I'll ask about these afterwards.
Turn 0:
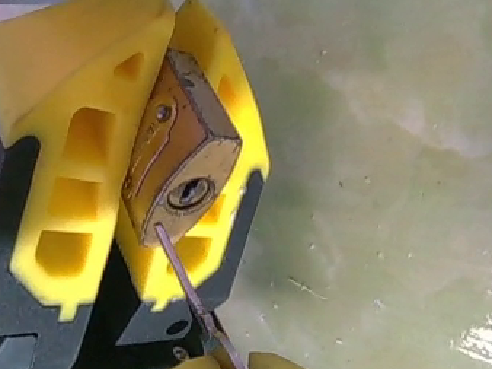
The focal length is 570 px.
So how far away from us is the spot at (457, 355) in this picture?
About 12.9cm

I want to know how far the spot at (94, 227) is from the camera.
About 10.9cm

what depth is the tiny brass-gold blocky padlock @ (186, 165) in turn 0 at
About 9.8cm

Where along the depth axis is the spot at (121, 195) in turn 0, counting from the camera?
About 11.4cm

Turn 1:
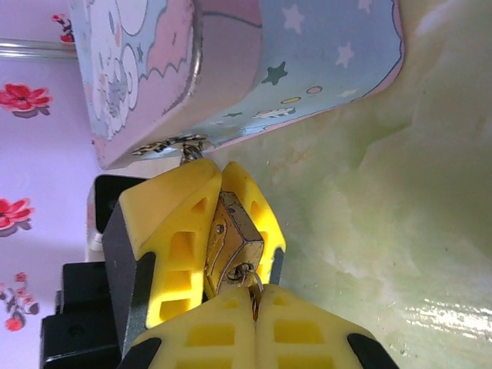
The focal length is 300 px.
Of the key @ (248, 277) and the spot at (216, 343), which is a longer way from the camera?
The key @ (248, 277)

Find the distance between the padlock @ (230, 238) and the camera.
About 9.5cm

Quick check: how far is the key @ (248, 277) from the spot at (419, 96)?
About 8.0cm

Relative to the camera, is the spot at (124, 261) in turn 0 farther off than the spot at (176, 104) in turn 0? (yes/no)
Yes

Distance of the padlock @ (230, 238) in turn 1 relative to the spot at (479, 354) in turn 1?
About 8.6cm

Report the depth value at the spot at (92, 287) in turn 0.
About 11.5cm

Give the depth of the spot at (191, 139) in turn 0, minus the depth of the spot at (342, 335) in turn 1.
3.5cm

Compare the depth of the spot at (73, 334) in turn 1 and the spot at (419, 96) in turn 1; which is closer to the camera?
The spot at (419, 96) in turn 1

